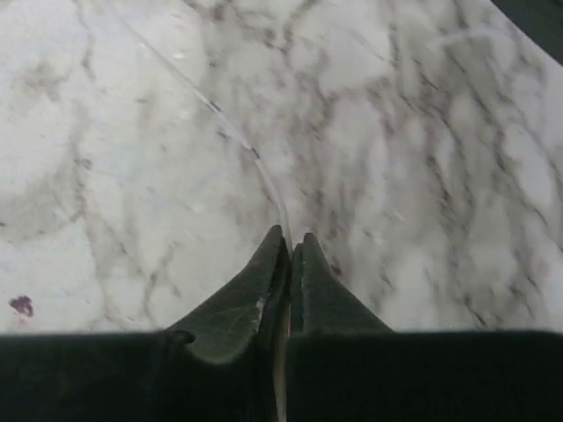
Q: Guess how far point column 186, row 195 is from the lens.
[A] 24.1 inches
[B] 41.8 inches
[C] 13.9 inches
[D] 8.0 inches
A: D
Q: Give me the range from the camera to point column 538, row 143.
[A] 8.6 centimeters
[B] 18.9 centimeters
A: B
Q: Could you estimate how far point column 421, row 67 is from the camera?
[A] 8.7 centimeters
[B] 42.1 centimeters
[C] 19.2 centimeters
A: C
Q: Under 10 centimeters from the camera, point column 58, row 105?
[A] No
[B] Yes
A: A
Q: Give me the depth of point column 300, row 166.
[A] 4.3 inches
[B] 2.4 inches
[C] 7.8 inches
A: C
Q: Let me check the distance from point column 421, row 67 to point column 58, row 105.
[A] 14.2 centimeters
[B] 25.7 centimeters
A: A
